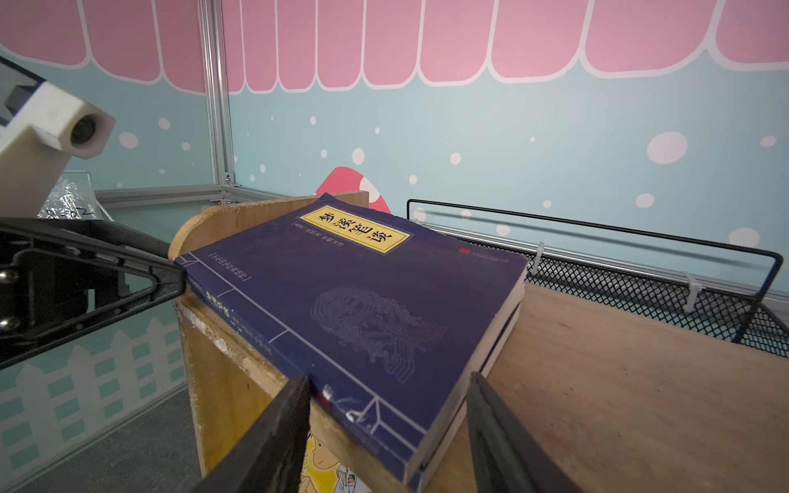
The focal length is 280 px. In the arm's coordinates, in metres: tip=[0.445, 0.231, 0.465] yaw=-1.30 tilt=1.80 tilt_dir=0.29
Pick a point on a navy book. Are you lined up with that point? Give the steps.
Navy book: pixel (374, 305)
Going straight down, the gripper lands at: (384, 393)
Gap right in the picture ≈ -0.006 m
Gap up in the picture ≈ 0.040 m
Picture right, in the arm's axes = (cos(yaw), sin(yaw)) = (cos(-1.30), sin(-1.30)) = (0.267, -0.964)
Picture up, in the arm's axes = (-sin(yaw), cos(yaw)) = (0.964, 0.267)
Move = gap right * picture right + gap up * picture up = -0.006 * (0.267, -0.964) + 0.040 * (0.964, 0.267) = (0.037, 0.016) m
New position = tip + move = (0.445, 0.231) + (0.037, 0.016) = (0.482, 0.247) m
Distance to move = sqrt(0.037^2 + 0.016^2) = 0.040 m
Lined up (within 0.02 m)? 0.040 >= 0.02, so no
